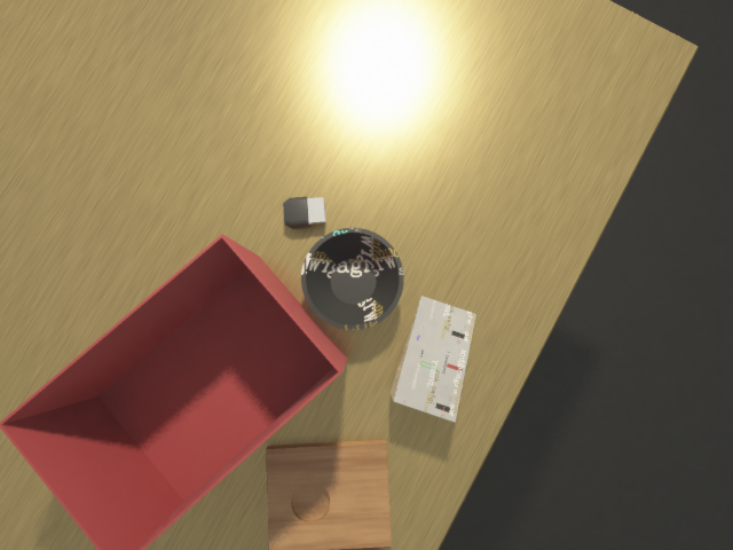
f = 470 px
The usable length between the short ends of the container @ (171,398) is 18.7 cm.
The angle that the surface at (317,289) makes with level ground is 60°.
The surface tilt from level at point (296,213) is 1°.
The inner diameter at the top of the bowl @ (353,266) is 7.9 cm.
